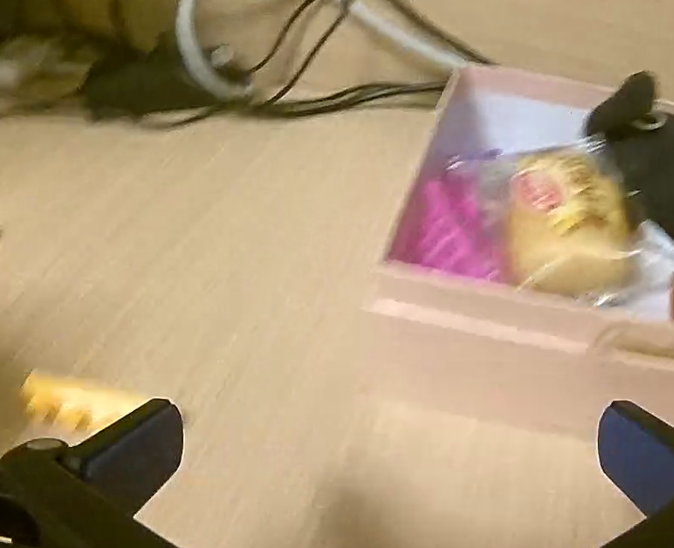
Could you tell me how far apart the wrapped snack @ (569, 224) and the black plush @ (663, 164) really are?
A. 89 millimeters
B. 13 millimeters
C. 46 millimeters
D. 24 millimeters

A

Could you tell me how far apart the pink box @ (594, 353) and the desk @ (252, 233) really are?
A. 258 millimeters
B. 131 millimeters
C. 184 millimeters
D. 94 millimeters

C

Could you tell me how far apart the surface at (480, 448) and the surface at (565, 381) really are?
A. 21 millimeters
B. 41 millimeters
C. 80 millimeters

B

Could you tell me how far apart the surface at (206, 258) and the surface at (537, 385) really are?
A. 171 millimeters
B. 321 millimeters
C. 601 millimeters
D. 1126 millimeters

A

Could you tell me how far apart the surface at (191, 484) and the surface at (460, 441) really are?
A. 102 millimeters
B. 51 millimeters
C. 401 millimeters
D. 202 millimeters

A

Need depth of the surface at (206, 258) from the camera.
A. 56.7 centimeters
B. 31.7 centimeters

B

